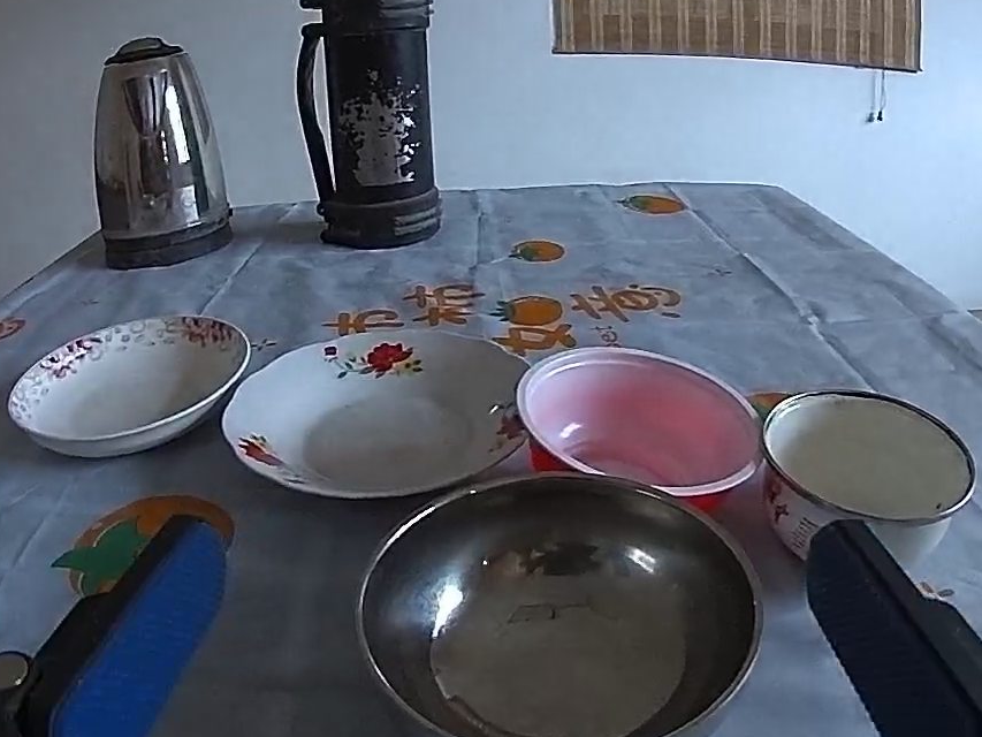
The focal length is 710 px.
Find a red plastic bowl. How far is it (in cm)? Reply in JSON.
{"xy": [639, 424], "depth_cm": 36.4}
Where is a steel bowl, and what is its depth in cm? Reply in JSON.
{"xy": [558, 631], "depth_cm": 22.5}
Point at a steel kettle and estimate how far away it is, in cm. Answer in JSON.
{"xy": [155, 153], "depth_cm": 68.7}
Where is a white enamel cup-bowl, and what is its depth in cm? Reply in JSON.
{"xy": [869, 470], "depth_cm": 32.6}
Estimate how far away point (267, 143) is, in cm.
197.2
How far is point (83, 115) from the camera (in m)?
1.908
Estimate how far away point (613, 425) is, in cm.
36.5
